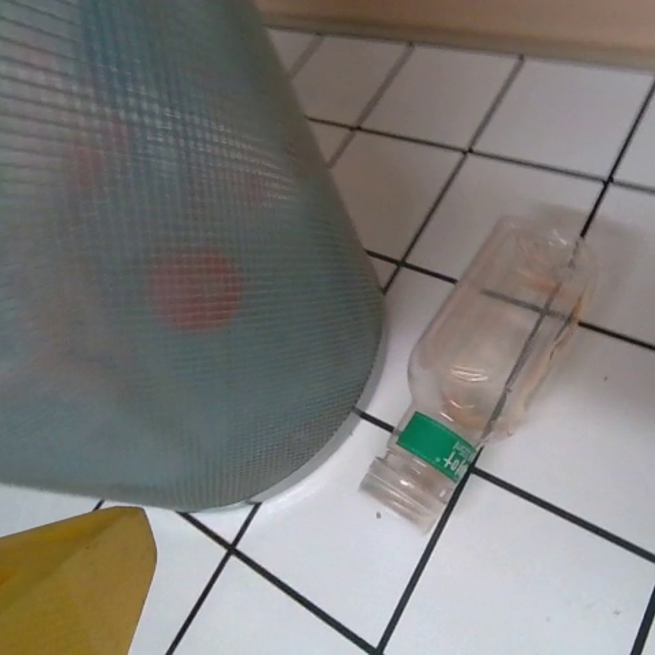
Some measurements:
[request] How far away does the tiles near [639, 259] sit from the point where this was shot? Report lengths in inches. Tell me briefly.
[reply] 12.2 inches, roughly.
